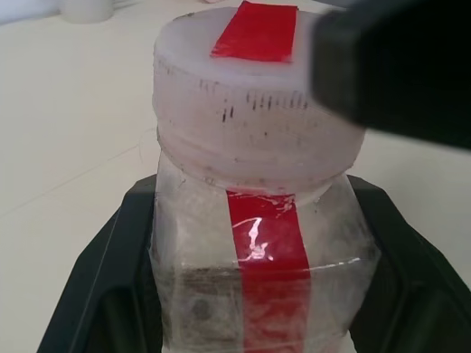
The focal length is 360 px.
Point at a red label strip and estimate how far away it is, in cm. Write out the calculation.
Pixel: (273, 262)
Edges: (241, 280), (309, 273)
Size in the image = √((309 − 241)² + (280 − 273)²) = 68 px
Physical size ≈ 1.1 cm
Distance = focal length × physical size ÷ size in the image = 360 × 1.1 ÷ 68 = 5.8 cm
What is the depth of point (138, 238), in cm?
6.4
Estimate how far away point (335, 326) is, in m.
0.065
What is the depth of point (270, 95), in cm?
5.4
